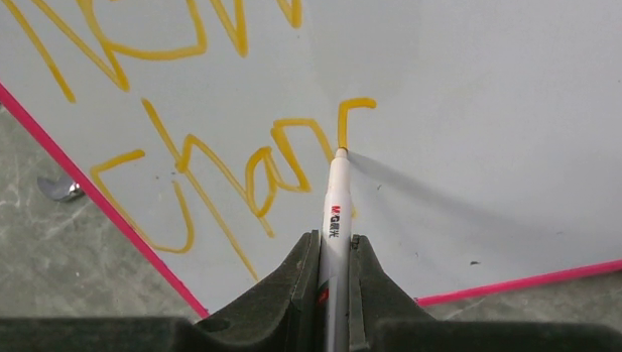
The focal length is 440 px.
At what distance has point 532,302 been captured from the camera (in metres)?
0.233

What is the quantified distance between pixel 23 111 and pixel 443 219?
18.7cm

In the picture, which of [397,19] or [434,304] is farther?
[434,304]

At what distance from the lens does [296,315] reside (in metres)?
0.078

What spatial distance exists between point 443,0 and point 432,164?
66 mm

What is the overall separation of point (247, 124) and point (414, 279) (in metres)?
0.117

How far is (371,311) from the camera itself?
0.259ft

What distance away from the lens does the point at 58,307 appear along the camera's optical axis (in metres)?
0.362

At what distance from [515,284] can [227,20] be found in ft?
0.606

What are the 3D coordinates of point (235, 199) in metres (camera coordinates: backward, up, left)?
(-0.209, -0.011, 0.035)

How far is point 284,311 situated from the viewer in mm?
80

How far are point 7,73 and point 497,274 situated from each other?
23.5cm

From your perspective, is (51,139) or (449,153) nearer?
(449,153)

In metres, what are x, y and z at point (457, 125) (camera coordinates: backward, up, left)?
(-0.169, 0.020, -0.058)

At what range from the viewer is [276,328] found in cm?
6.7

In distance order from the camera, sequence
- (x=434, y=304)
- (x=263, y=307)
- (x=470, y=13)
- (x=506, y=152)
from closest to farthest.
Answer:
(x=263, y=307)
(x=470, y=13)
(x=506, y=152)
(x=434, y=304)

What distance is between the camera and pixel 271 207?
208 mm

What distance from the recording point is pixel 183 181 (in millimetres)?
206

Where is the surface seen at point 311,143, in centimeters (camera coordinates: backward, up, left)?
(-18.5, 1.3, 0.0)

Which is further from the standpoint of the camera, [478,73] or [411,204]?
[411,204]

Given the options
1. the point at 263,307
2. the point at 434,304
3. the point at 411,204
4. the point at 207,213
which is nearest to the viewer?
the point at 263,307

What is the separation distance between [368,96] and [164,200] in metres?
0.111

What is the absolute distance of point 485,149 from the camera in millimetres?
174
